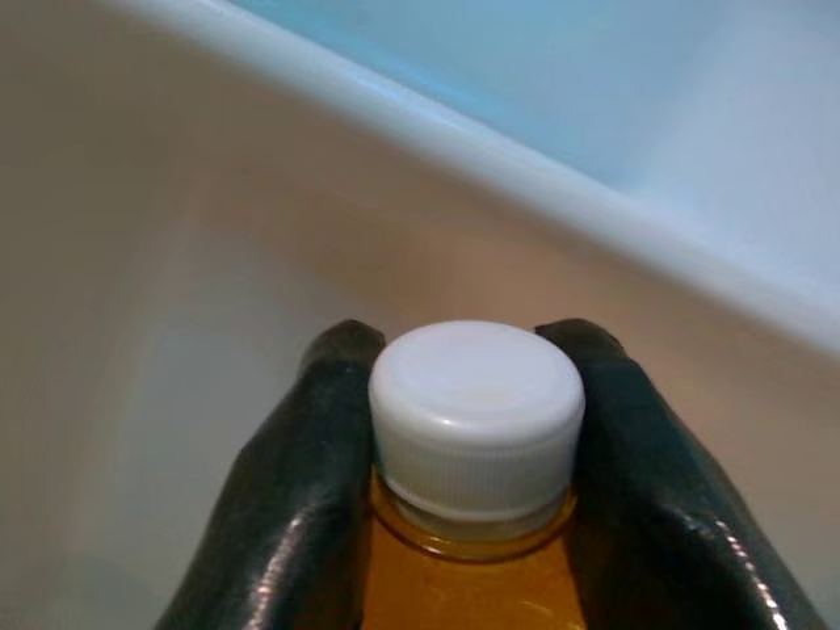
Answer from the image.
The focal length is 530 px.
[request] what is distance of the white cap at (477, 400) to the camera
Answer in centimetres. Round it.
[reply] 6 centimetres.
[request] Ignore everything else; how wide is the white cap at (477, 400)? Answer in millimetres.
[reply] My estimate is 25 millimetres.
